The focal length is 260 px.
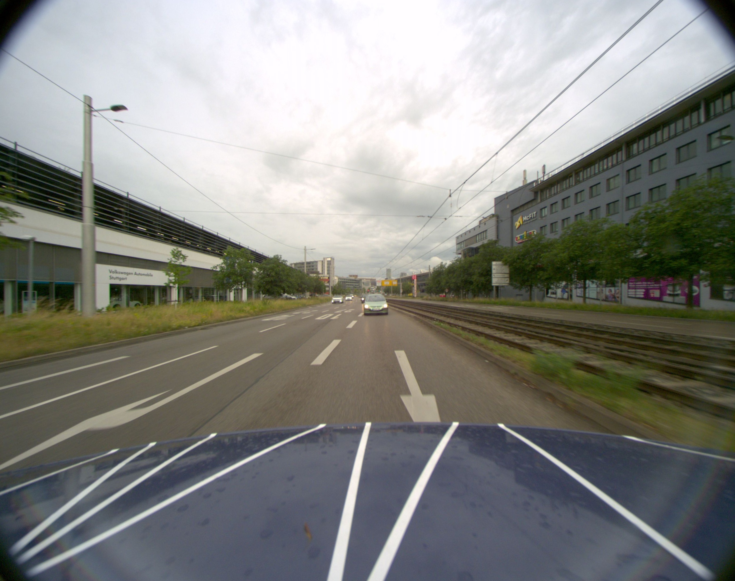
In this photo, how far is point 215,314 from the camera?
53.5 feet

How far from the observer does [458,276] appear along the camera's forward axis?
54.3m

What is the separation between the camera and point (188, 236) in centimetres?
4632

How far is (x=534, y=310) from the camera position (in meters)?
26.3

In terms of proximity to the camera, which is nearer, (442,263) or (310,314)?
(310,314)

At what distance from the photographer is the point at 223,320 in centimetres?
1551

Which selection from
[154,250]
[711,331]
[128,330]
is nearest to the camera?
[128,330]

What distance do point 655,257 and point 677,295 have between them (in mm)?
17355

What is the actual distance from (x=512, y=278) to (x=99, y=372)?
45.2 metres

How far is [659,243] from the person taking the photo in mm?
19232

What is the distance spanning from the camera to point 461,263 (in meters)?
53.4

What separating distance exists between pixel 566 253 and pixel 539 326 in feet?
75.6

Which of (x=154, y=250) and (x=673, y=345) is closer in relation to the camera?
(x=673, y=345)

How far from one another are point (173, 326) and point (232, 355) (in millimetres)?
6797

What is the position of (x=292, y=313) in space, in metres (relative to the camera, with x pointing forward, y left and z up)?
(22.73, 6.76, -1.81)

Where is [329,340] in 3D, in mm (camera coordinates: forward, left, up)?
(9416, 1423, -1704)

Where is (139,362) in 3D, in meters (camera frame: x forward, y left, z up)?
(6.85, 6.11, -1.85)

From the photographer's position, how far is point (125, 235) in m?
27.5

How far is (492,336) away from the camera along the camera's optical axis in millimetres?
10239

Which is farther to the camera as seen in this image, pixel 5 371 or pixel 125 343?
pixel 125 343

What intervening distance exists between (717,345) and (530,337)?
4.43 m

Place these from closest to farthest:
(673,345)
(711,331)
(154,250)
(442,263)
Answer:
(673,345) < (711,331) < (154,250) < (442,263)

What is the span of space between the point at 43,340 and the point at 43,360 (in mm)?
2348
